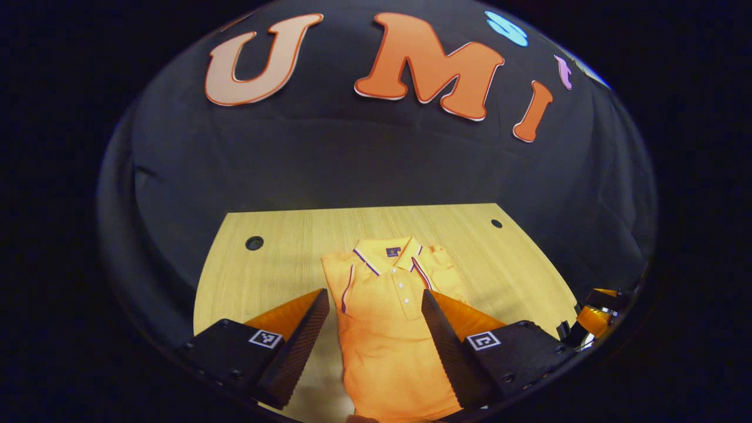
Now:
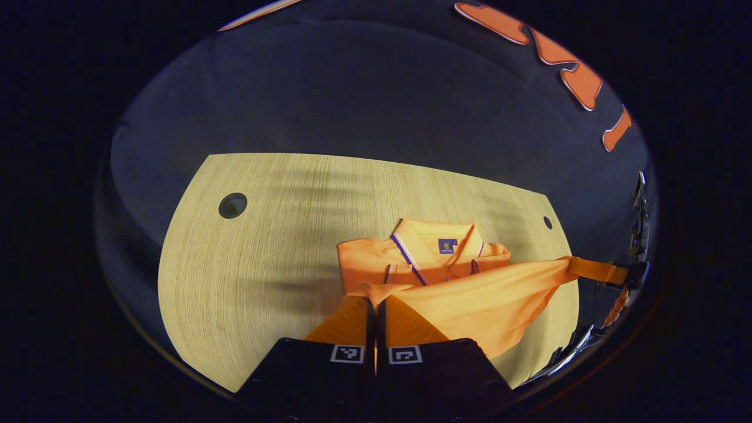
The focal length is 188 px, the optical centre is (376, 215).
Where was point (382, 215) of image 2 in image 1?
[348, 239]
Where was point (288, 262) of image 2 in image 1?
[295, 267]
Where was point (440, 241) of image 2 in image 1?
[387, 249]
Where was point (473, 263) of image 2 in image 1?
[413, 259]
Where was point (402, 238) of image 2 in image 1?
[360, 250]
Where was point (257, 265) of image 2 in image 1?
[275, 270]
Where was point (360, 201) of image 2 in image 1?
[333, 233]
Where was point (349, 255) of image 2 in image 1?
[328, 262]
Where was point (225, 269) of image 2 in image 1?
[254, 275]
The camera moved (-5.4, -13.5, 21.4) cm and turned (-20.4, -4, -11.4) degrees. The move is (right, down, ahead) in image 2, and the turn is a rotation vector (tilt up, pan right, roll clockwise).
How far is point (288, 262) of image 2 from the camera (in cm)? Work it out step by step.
In image 1: (295, 267)
Lens distortion: too large to triangulate
Estimated depth ≈ 26.0 cm
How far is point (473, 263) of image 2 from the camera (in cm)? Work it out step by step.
In image 1: (413, 259)
Lens distortion: too large to triangulate
Estimated depth ≈ 29.8 cm
